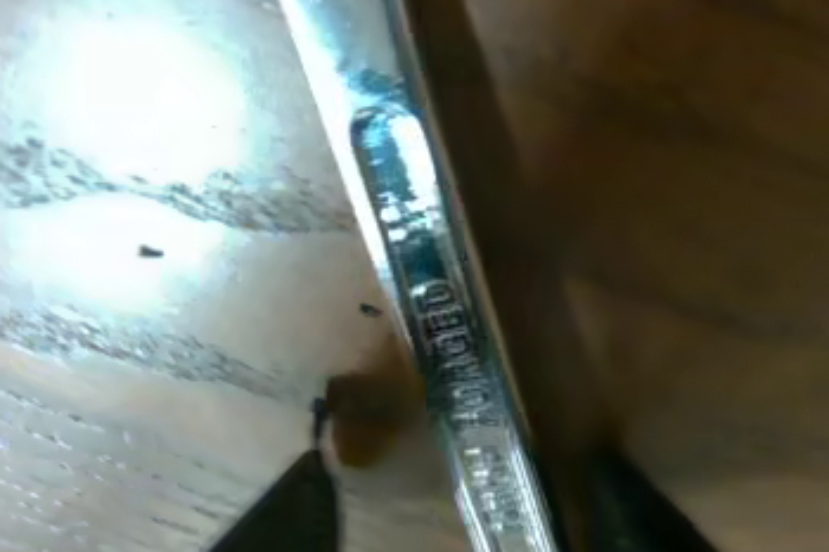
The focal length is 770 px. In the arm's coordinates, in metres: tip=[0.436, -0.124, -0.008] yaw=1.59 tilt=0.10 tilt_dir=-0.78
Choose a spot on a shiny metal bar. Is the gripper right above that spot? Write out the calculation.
Shiny metal bar: pixel (415, 280)
Spot straight below the gripper: (455, 510)
Offset right in the image ≈ -0.003 m
Offset up in the image ≈ 0.035 m
Image right, in the arm's axes = (cos(yaw), sin(yaw)) = (cos(1.59), sin(1.59)) = (-0.019, 1.000)
Image up, in the arm's axes = (-sin(yaw), cos(yaw)) = (-1.000, -0.019)
Move = offset right × image right + offset up × image up = -0.003 × (-0.019, 1.000) + 0.035 × (-1.000, -0.019) = (-0.035, -0.004) m
New position = tip + move = (0.436, -0.124) + (-0.035, -0.004) = (0.401, -0.128) m
Length of the move = √((-0.035)² + (-0.004)²) = 0.035 m
Lined up (within 0.02 m)? 0.035 ≥ 0.02, so no
